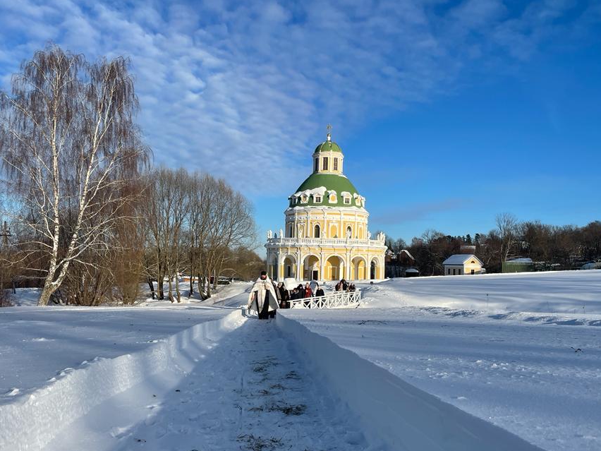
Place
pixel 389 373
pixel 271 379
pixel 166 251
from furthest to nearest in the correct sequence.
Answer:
1. pixel 166 251
2. pixel 271 379
3. pixel 389 373

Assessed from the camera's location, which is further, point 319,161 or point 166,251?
point 319,161

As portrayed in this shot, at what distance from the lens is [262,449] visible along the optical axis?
14.5 ft

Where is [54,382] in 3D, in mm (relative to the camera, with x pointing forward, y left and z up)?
(4778, 2529, -1613)

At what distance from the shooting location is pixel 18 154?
18.3 metres

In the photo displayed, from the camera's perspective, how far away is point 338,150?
71105 mm

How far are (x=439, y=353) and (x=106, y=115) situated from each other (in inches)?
694

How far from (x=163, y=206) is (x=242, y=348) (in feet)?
104

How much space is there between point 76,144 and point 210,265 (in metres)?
26.1

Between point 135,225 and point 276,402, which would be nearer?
point 276,402

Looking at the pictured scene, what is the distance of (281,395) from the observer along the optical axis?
651 centimetres

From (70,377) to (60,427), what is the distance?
0.57 m

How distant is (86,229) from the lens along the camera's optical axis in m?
20.0

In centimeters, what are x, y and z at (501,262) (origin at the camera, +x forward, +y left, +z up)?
(7725, -3345, -626)

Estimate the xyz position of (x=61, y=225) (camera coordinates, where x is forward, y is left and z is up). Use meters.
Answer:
(19.49, 9.95, -0.01)

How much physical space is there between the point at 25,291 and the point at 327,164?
148 feet

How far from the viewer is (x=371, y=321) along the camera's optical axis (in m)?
13.6

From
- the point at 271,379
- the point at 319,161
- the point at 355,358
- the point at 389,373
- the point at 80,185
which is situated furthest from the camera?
the point at 319,161

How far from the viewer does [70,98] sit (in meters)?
19.2

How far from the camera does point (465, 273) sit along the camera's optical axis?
76883 millimetres

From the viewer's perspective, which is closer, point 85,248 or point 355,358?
point 355,358

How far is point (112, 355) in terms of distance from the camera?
6610 mm

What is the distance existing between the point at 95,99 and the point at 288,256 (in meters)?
43.8
